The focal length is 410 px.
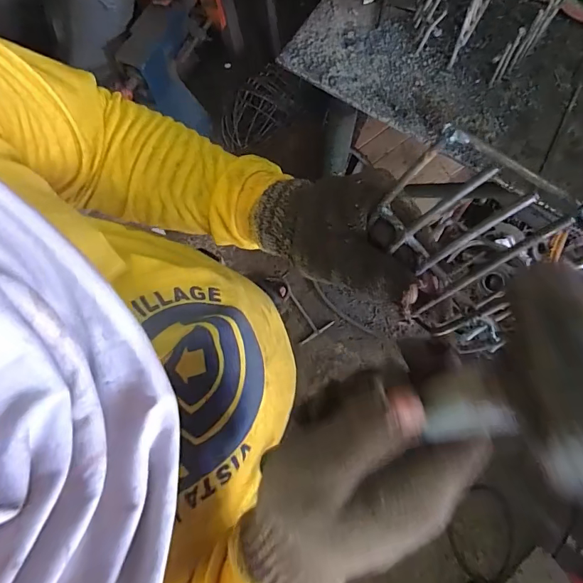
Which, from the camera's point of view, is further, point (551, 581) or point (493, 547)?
point (493, 547)

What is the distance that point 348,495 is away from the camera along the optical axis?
0.589ft

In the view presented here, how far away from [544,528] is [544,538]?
0.89 inches

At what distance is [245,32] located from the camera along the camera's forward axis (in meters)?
1.387

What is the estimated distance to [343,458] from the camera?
18.0 cm

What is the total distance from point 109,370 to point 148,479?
54 millimetres

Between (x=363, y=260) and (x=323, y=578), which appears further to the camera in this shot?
(x=363, y=260)

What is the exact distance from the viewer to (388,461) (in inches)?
7.14

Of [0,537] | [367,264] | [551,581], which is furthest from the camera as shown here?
[551,581]

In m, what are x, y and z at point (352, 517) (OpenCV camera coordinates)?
(0.027, 0.092, 0.180)

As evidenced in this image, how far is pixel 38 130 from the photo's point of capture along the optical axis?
0.260 m

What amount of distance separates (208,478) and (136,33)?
47.12 inches

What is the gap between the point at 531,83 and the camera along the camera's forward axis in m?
0.486

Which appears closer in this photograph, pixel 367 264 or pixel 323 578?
pixel 323 578

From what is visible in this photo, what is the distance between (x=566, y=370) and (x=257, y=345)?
10.39 inches

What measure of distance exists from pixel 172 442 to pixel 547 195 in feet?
0.720

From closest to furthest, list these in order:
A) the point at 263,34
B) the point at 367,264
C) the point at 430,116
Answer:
the point at 367,264
the point at 430,116
the point at 263,34

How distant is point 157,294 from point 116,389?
0.362 feet

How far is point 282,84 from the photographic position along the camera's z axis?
1.354 m

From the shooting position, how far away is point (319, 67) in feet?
1.617

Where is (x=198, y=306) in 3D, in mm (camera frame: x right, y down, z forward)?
(-70, 8, 331)

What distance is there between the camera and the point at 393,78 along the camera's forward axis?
0.491m

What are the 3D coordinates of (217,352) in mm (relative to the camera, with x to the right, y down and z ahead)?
(-53, 43, 323)
